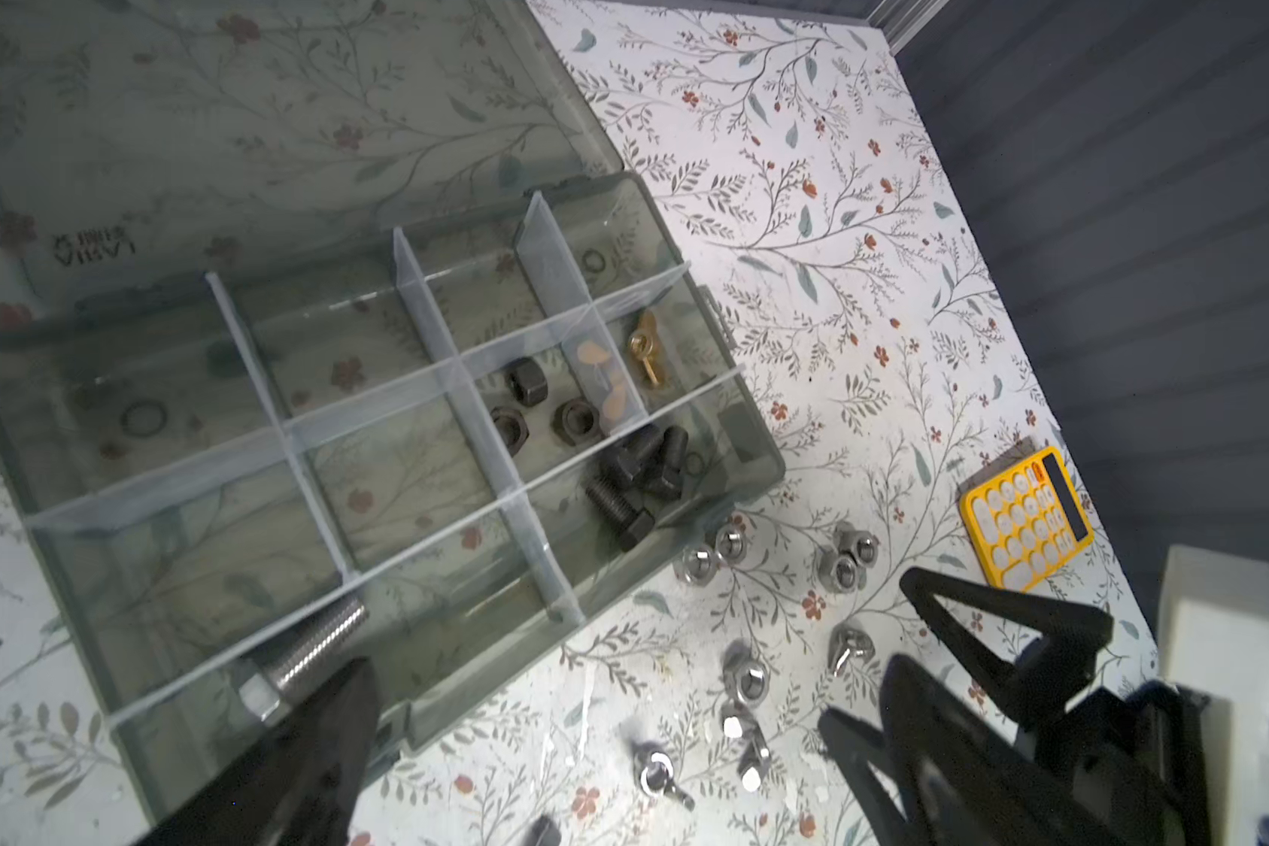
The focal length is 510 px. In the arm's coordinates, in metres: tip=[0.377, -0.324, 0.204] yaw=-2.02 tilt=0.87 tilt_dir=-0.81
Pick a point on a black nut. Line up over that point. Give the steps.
Black nut: pixel (525, 372)
Spot straight below the gripper: (478, 624)
Offset right in the image ~ 0.010 m
Offset up in the image ~ 0.118 m
Image right, in the arm's axes = (cos(yaw), sin(yaw)) = (cos(-2.02), sin(-2.02)) = (-0.434, -0.901)
Image up, in the arm's axes = (-sin(yaw), cos(yaw)) = (0.901, -0.434)
Move = offset right * image right + offset up * image up = 0.010 * (-0.434, -0.901) + 0.118 * (0.901, -0.434) = (0.102, -0.060) m
Target = tip + move = (0.377, -0.324) + (0.102, -0.060) = (0.479, -0.384) m
Length of the move = sqrt(0.102**2 + (-0.060)**2) = 0.118 m
Lined up already (within 0.02 m)? 0.118 >= 0.02, so no
